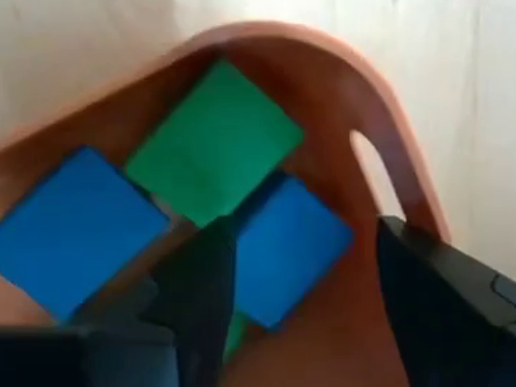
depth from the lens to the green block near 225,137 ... 11.5 cm
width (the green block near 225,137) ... 3.7 cm
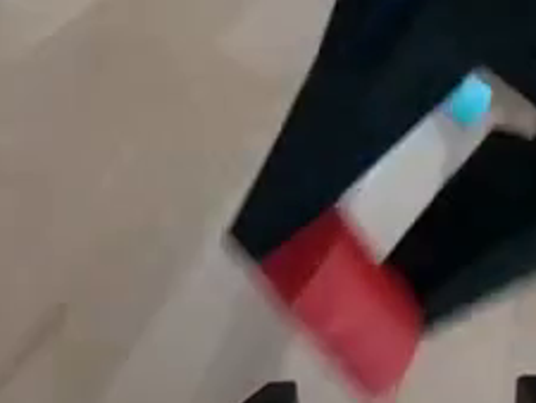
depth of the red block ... 14.3 cm
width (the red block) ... 3.4 cm
